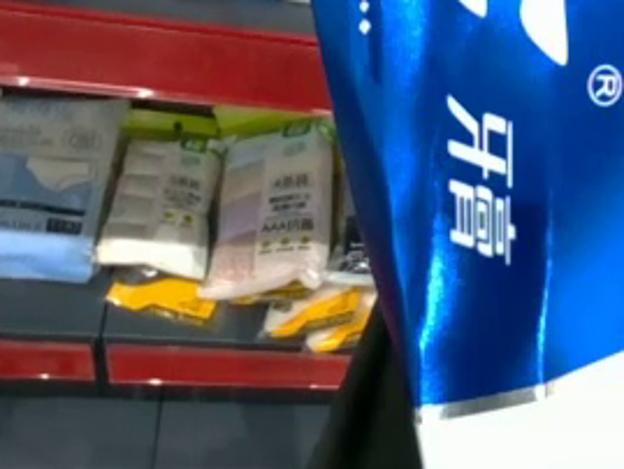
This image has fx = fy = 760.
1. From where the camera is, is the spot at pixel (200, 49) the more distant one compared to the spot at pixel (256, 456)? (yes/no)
No.
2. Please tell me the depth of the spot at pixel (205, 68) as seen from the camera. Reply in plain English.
The spot at pixel (205, 68) has a depth from the camera of 41 cm.
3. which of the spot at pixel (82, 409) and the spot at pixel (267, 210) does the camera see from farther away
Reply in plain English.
Of the pair the spot at pixel (82, 409) and the spot at pixel (267, 210), the one farther out is the spot at pixel (82, 409).
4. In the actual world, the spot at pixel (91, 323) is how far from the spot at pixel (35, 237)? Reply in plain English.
Taking depth into account, the spot at pixel (91, 323) and the spot at pixel (35, 237) are 9 cm apart.
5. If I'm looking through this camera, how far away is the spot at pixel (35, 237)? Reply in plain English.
The spot at pixel (35, 237) has a depth from the camera of 76 cm.
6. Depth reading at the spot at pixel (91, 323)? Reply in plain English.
The range from the camera to the spot at pixel (91, 323) is 76 cm.
